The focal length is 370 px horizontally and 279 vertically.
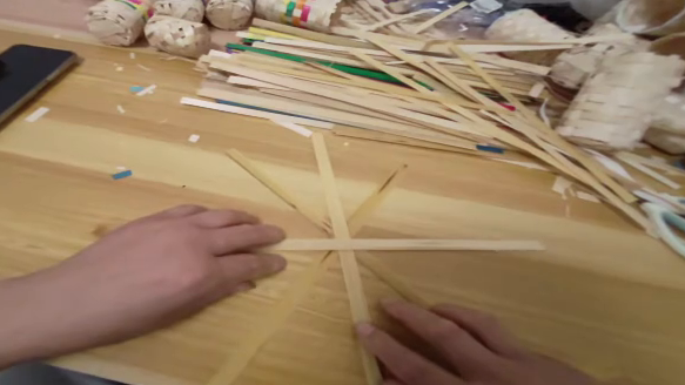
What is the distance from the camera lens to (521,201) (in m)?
0.373

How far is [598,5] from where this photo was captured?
558mm

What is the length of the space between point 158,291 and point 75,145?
0.697 feet

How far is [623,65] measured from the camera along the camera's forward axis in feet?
1.221

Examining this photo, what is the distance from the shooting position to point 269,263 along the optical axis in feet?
0.809

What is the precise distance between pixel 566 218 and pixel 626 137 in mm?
114

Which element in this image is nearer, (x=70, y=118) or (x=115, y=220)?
(x=115, y=220)

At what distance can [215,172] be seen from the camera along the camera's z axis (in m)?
0.308

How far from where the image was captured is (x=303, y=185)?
0.321 meters

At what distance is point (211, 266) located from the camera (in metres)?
0.205

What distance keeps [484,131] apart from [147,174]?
0.324 m

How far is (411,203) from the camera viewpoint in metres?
0.339

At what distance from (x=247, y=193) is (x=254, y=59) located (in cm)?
21.5

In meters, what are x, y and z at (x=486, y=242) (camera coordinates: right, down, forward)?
(0.109, 0.050, 0.334)

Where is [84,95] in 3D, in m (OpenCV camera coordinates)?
(-0.264, -0.131, 0.325)

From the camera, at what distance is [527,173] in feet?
1.303

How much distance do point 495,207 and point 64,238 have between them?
34.9 cm

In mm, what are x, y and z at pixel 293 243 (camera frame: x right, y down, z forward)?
(-40, 50, 288)

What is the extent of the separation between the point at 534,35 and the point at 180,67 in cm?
43.5
